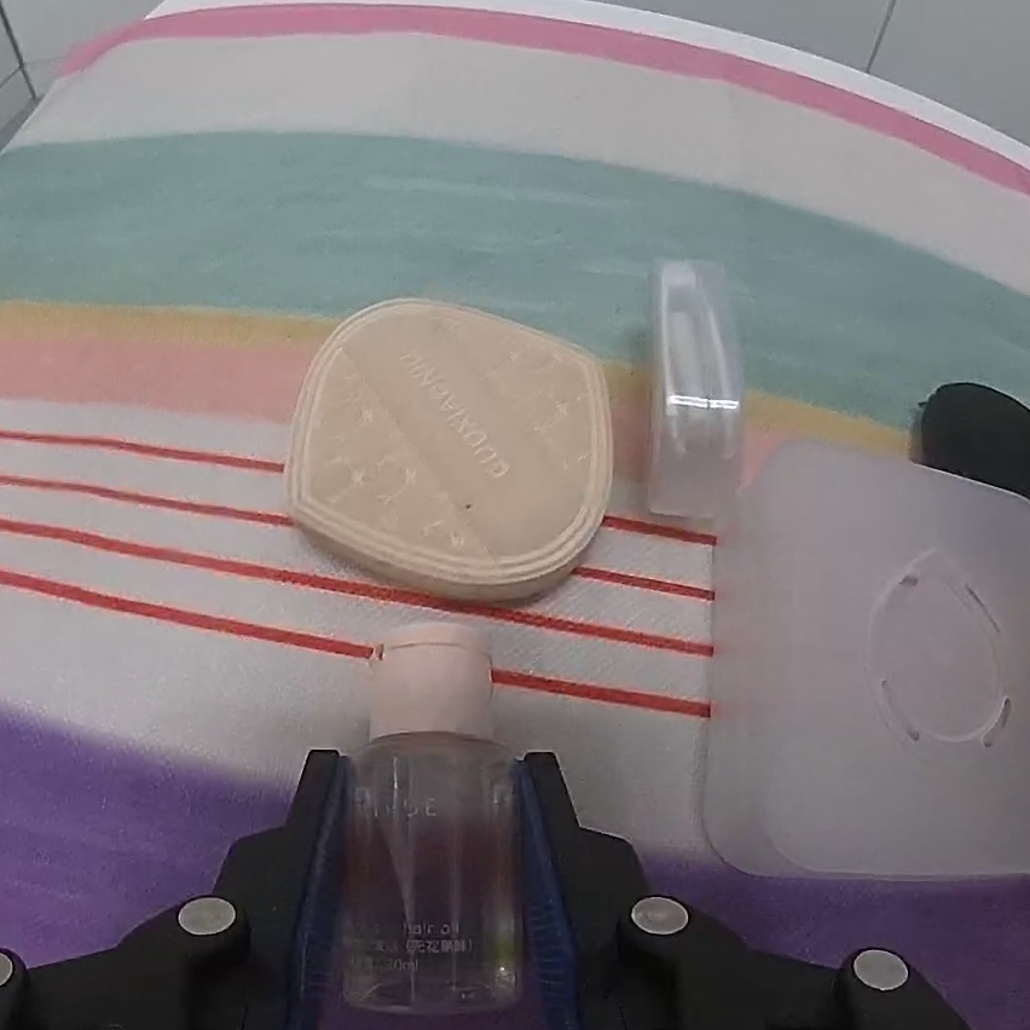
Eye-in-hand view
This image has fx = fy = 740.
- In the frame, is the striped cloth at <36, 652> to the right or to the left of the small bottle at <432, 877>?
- left
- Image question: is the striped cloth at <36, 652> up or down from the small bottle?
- up
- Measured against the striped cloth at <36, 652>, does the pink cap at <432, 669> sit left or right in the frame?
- right
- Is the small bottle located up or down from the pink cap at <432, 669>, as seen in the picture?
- down
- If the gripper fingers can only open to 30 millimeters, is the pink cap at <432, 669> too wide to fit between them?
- no
